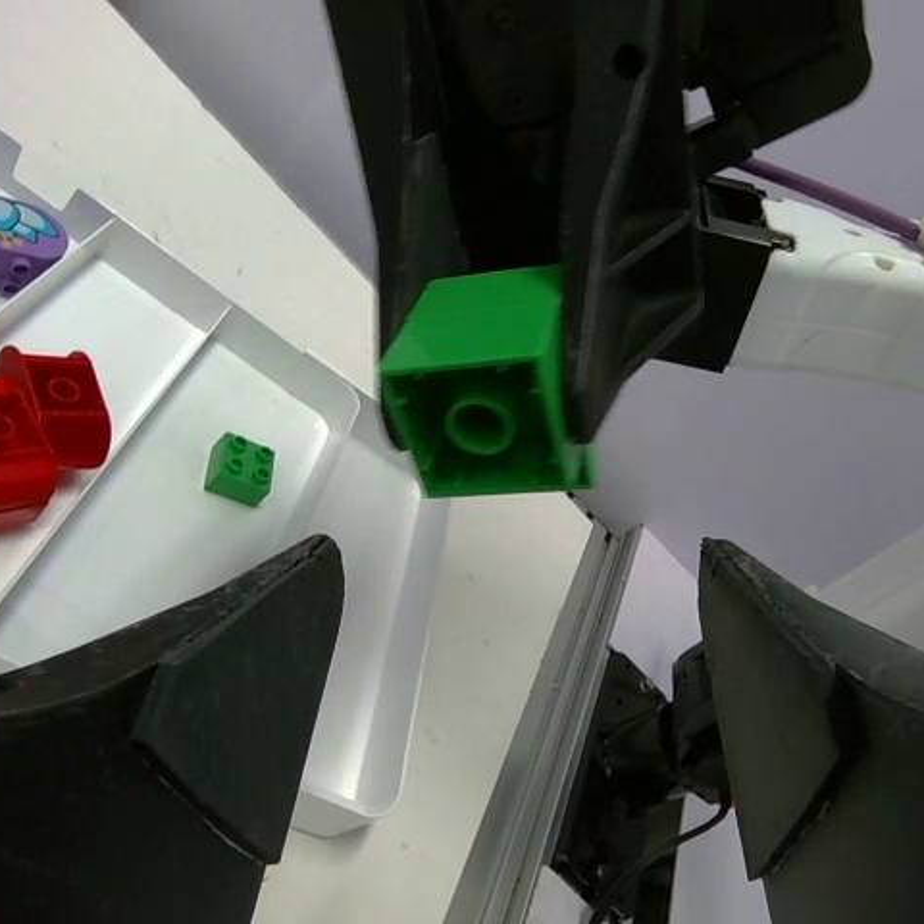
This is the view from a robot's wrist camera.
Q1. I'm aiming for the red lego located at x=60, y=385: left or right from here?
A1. left

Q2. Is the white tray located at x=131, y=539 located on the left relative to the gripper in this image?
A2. yes

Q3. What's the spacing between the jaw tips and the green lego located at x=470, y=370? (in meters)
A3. 0.037 m

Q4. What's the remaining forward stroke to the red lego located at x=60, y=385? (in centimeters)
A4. 17.4 cm

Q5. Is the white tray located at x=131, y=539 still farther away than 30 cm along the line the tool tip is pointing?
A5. no

